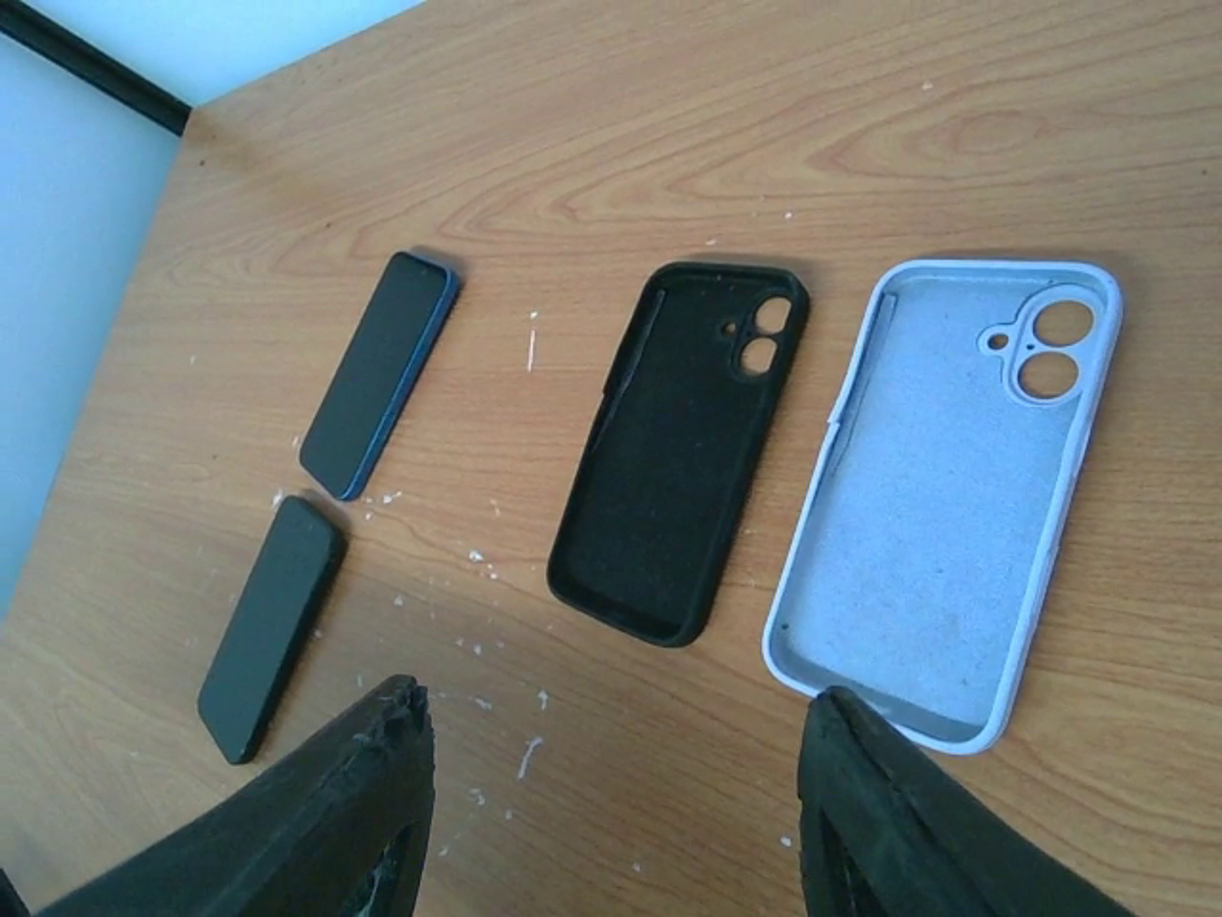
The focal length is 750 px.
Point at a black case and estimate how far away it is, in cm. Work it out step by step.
Position in the image: (680, 425)
Edge pixels: (615, 626), (734, 266)
Apparent size = sqrt((734 - 615)^2 + (626 - 266)^2) = 379 px
True size ≈ 15.2 cm
Distance = focal length * true size / apparent size = 750 * 15.2 / 379 = 30.1 cm
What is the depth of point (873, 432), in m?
0.255
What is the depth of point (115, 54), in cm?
76.2
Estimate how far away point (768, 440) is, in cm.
28.2
